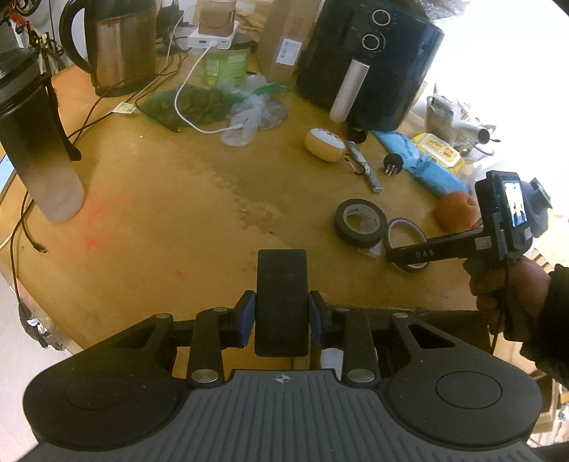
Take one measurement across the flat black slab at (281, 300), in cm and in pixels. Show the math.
Actual size ≈ 6.2 cm
Endpoints: (281, 249), (281, 357)
Size in the image = 357 − 249 = 108 px
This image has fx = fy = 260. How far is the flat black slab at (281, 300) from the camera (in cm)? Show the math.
Distance from the camera = focal length × actual size / size in the image = 260 × 6.2 / 108 = 14.9 cm
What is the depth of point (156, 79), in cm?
47.0
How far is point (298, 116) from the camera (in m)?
0.48
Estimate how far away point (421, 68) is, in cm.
38.6
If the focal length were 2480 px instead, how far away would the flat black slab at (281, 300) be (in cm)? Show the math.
Distance from the camera = focal length × actual size / size in the image = 2480 × 6.2 / 108 = 142.4 cm
